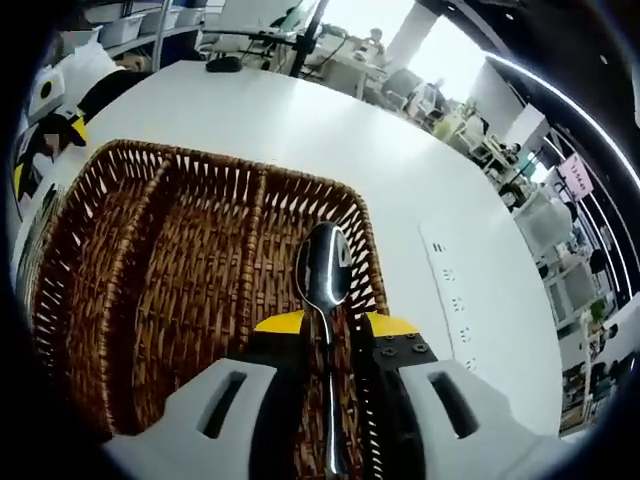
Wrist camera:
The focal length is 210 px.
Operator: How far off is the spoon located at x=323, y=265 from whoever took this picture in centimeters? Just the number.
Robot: 14
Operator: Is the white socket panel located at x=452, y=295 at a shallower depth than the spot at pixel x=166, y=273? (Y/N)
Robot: N
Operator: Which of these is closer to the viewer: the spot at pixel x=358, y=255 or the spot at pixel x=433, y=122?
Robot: spot at pixel x=358, y=255
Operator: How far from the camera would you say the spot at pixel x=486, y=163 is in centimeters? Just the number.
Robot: 270
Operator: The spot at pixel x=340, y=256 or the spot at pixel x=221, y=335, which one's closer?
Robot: spot at pixel x=221, y=335
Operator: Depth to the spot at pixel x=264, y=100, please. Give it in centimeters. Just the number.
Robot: 33
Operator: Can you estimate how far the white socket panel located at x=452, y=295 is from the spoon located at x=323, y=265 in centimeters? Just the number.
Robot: 18
